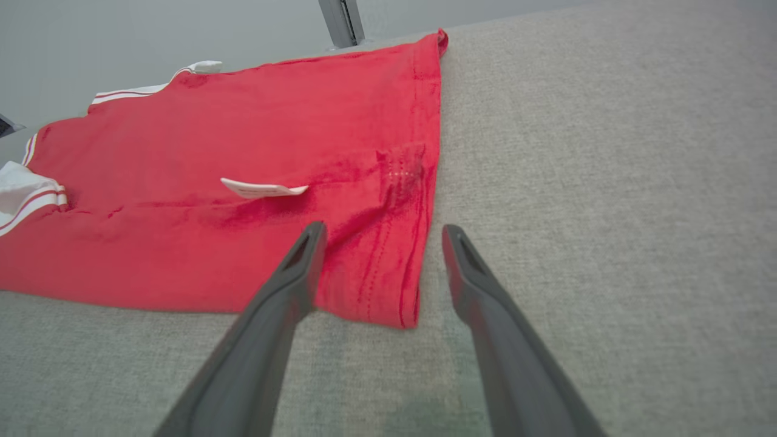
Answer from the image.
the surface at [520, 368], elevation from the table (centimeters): 5.2
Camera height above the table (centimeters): 12.4
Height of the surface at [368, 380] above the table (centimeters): 0.0
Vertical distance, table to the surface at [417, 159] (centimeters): 1.5
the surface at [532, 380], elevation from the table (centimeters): 5.3
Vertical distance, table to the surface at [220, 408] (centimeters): 6.8
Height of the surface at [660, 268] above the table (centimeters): 0.0
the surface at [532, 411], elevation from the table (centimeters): 5.5
